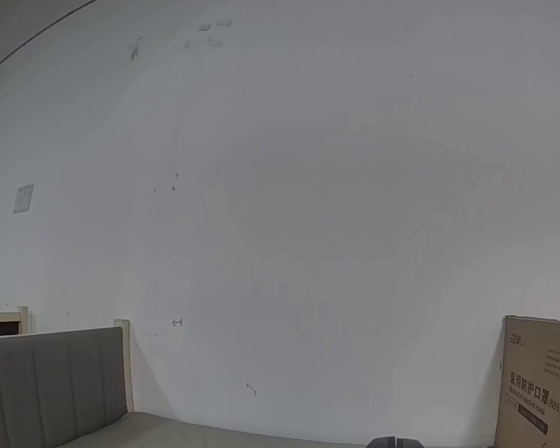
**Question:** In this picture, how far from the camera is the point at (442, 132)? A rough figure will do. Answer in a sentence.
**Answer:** That's 1.17 metres.

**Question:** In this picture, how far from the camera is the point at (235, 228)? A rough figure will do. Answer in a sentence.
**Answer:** That's 1.32 metres.

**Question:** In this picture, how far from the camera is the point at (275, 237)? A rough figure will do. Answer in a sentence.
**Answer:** That's 1.27 metres.

